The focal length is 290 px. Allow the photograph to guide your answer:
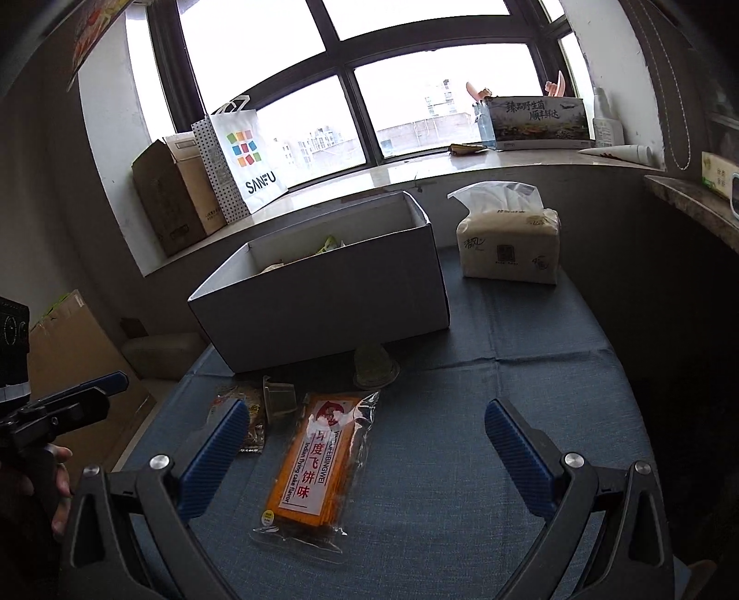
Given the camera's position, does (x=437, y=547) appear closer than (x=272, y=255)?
Yes

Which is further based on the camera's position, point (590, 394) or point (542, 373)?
point (542, 373)

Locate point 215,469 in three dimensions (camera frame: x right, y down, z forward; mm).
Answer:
(-50, 50, 76)

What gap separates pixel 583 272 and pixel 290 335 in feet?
1.788

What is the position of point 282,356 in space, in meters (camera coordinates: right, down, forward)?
(-0.100, 0.045, 0.336)

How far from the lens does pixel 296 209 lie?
1.738ft

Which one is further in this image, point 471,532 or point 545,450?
point 471,532

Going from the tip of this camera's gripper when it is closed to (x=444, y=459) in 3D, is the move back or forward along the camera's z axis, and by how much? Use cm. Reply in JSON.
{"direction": "forward", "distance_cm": 5.8}

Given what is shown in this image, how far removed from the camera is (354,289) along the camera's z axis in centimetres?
28.4

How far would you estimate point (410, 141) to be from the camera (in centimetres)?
88.2

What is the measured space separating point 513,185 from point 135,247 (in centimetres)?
107.4

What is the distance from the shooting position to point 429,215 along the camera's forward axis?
47.5cm

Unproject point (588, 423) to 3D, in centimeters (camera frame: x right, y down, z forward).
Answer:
(17.5, 8.1, 16.0)

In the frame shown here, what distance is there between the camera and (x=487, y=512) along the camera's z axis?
5.60 inches

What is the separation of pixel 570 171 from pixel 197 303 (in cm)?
60.7

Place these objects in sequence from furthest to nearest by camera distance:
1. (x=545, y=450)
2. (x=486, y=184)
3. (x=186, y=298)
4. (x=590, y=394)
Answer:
(x=186, y=298) → (x=486, y=184) → (x=590, y=394) → (x=545, y=450)

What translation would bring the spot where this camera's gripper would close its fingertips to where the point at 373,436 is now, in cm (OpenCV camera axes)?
(0.7, 6.2, 9.5)

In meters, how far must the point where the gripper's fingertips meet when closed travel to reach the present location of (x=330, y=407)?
0.131

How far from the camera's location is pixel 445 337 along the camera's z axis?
11.70 inches

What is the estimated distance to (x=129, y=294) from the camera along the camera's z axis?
2.794 feet

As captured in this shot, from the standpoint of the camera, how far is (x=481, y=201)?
0.341 m

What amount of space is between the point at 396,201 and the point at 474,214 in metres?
0.128

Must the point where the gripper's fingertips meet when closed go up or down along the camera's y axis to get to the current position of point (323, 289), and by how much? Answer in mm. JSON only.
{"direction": "up", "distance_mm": 67}

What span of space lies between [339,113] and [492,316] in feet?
3.225

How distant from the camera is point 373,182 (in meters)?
0.548

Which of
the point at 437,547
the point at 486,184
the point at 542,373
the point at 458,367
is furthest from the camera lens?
the point at 486,184

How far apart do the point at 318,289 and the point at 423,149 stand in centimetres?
88.7
